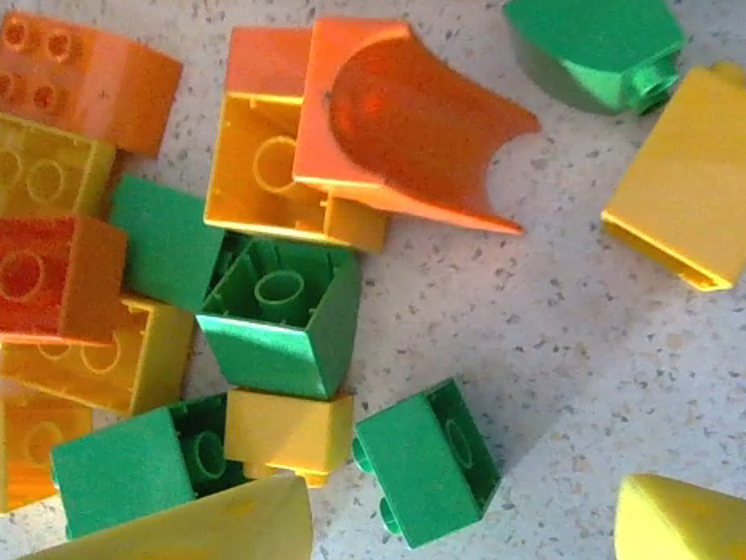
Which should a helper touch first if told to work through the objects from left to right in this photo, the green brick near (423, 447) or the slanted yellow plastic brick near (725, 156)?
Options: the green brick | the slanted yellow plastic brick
the green brick
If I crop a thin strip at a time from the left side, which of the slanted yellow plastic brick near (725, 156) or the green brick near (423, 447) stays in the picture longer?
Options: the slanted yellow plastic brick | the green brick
the slanted yellow plastic brick
